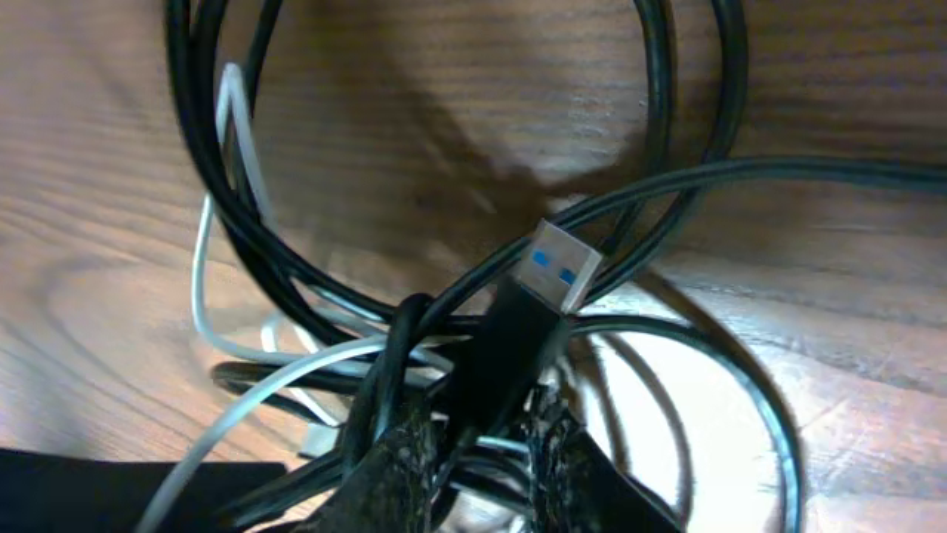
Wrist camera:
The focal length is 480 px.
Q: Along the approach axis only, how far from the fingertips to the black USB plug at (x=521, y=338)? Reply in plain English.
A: For the fingertips to be even with the black USB plug at (x=521, y=338), the arm must advance 11 mm.
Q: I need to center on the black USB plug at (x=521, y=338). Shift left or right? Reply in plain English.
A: With respect to the fingers, the black USB plug at (x=521, y=338) is located on the right.
